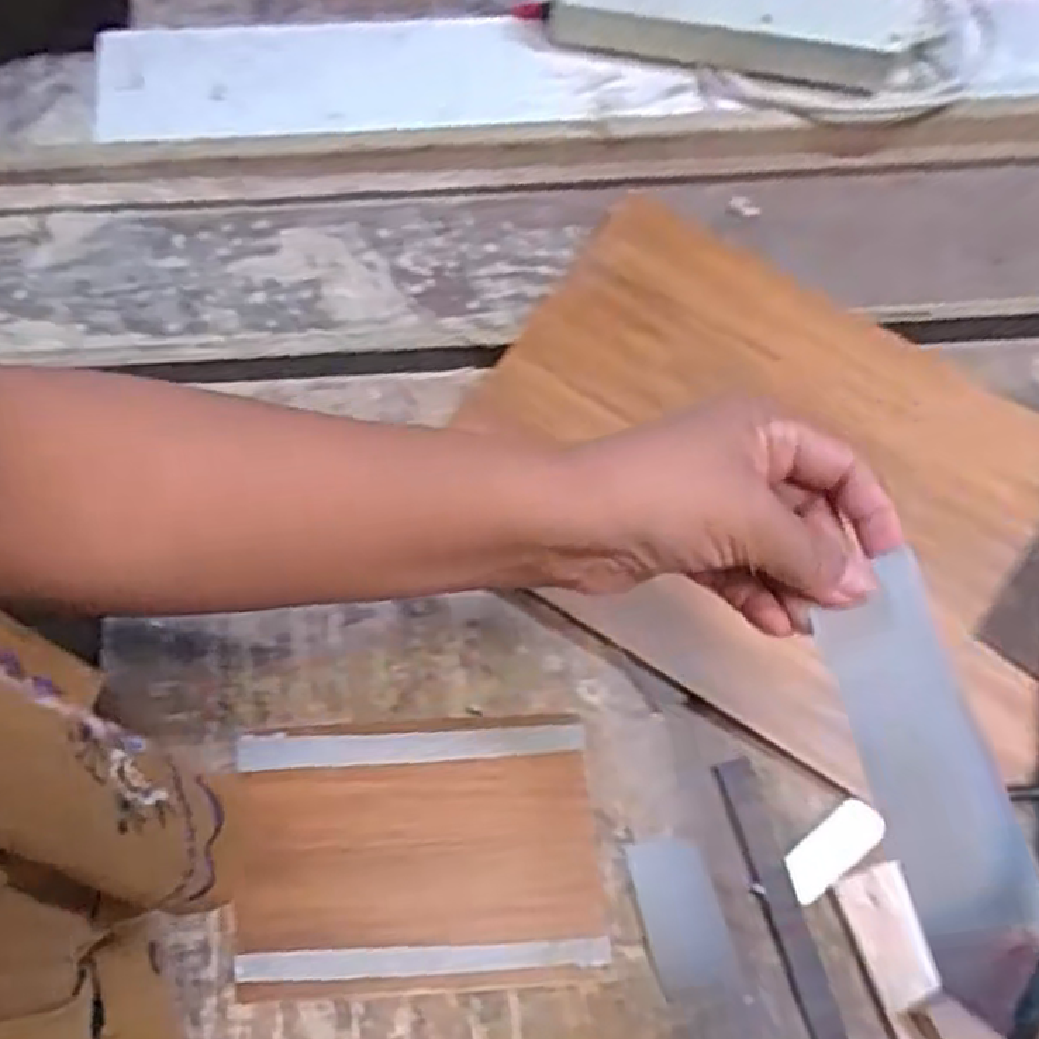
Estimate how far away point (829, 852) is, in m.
0.51
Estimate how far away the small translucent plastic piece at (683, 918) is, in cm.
49.9
